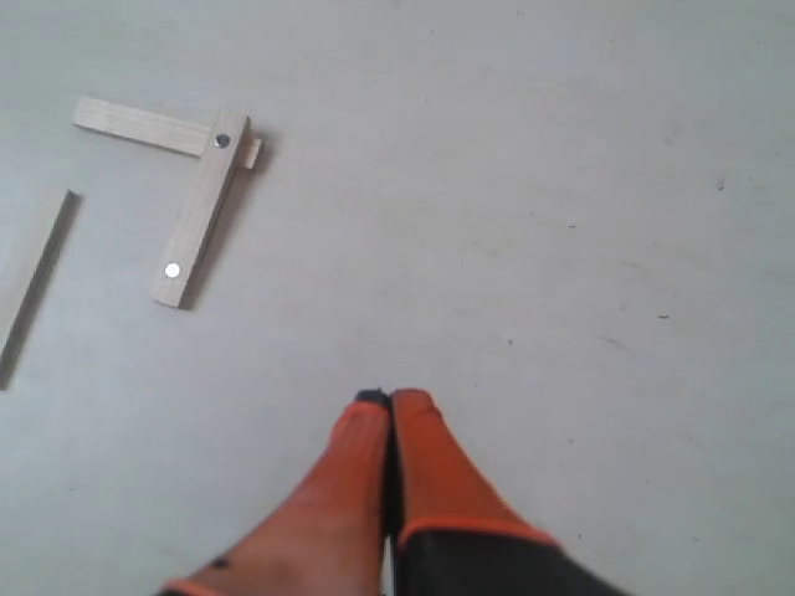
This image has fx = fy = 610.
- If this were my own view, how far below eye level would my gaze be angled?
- Approx. 74 degrees.
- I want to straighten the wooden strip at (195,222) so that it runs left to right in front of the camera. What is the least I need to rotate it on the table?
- Approx. 73 degrees.
